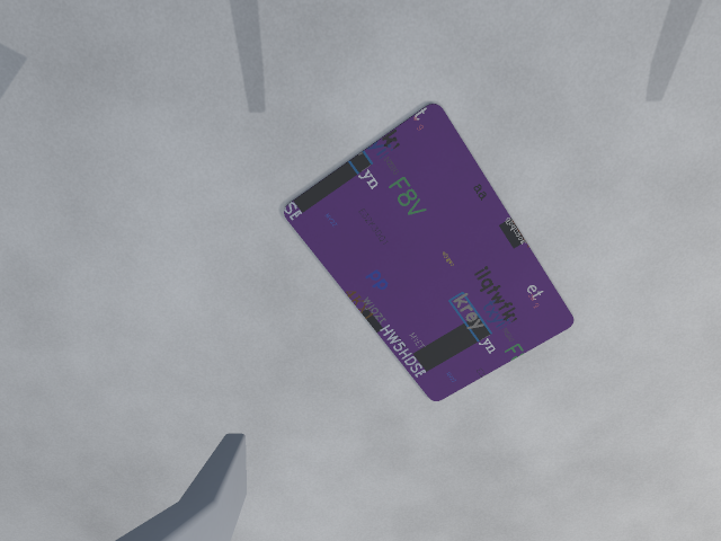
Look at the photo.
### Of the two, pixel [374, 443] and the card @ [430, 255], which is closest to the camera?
The card @ [430, 255] is closest.

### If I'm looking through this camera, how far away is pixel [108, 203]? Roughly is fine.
It's 0.17 m away.

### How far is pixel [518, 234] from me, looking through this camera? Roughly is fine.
The camera is 0.18 m from pixel [518, 234].

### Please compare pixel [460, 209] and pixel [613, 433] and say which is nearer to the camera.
Pixel [460, 209] is closer.

